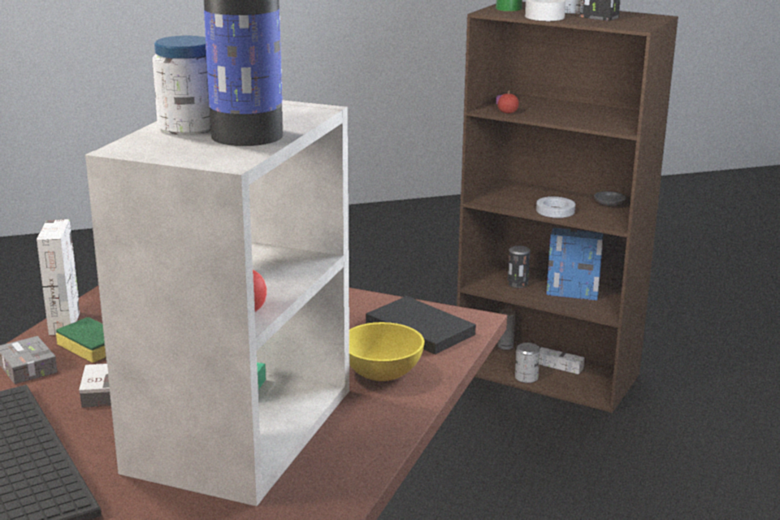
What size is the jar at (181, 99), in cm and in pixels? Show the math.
True span ≈ 12.1 cm
Edge pixels: (178, 35), (184, 135)
Span in pixels = √((184 - 178)² + (135 - 35)²) = 100 px
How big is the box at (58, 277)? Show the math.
True span ≈ 17.3 cm
Edge pixels: (52, 220), (64, 325)
Span in pixels = √((64 - 52)² + (325 - 220)²) = 106 px
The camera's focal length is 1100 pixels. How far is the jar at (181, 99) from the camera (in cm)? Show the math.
Distance = focal length · true span / span in pixels = 1100 · 12.1 / 100 = 133.1 cm
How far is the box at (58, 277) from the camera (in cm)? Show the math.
Distance = focal length · true span / span in pixels = 1100 · 17.3 / 106 = 179.5 cm
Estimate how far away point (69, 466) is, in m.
1.43
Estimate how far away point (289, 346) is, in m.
1.64
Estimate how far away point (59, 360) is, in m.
1.73
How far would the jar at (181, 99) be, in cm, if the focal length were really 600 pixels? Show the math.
Distance = focal length · true span / span in pixels = 600 · 12.1 / 100 = 72.6 cm
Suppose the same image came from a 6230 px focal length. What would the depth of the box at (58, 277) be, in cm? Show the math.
Distance = focal length · true span / span in pixels = 6230 · 17.3 / 106 = 1016.8 cm
